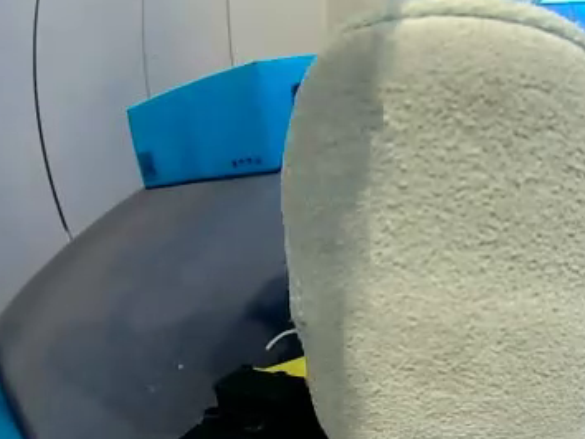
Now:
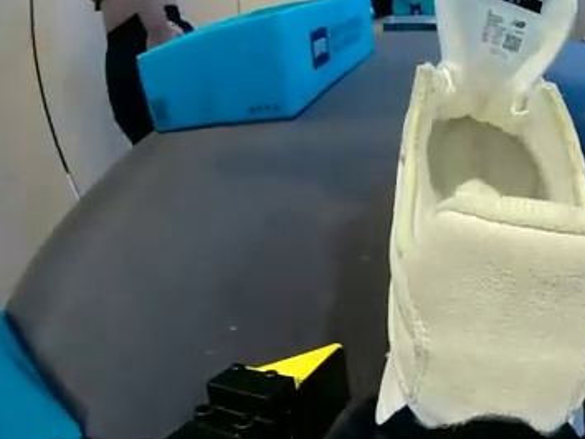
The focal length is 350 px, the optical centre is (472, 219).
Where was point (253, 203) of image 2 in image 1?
[225, 247]
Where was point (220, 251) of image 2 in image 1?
[185, 291]
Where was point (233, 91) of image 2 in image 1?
[217, 144]
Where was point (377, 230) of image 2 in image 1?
hidden
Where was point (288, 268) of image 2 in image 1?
[249, 307]
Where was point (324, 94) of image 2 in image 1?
hidden
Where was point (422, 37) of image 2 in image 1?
hidden
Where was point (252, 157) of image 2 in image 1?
[230, 206]
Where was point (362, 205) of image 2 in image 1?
hidden
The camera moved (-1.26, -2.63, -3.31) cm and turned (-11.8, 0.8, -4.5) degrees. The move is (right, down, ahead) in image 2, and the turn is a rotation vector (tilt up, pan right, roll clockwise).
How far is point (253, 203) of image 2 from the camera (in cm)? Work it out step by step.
Same point in image 1: (225, 247)
Lens distortion: too large to triangulate
Depth ≈ 25.4 cm
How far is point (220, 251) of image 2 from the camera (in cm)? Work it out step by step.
Same point in image 1: (185, 291)
Lens distortion: too large to triangulate
Depth ≈ 20.9 cm
